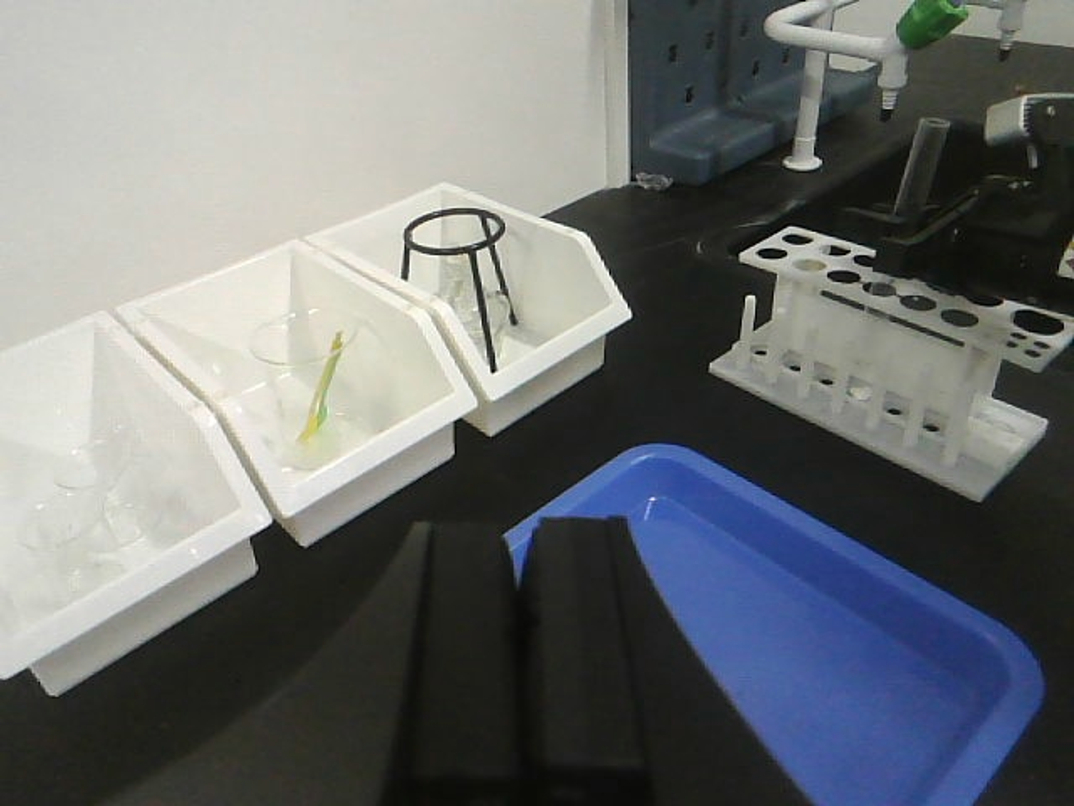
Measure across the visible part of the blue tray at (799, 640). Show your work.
True size ≈ 26.2 cm
Edge pixels: (573, 487), (992, 771)
Size in pixels = √((992 − 573)² + (771 − 487)²) = 506 px
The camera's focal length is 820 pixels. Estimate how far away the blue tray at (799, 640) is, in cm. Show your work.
Depth = focal length × true size / size in pixels = 820 × 26.2 / 506 = 42.5 cm
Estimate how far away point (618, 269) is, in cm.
84.4
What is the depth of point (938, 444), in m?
0.58
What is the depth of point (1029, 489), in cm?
55.1
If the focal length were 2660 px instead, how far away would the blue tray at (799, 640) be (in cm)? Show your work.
Depth = focal length × true size / size in pixels = 2660 × 26.2 / 506 = 137.7 cm
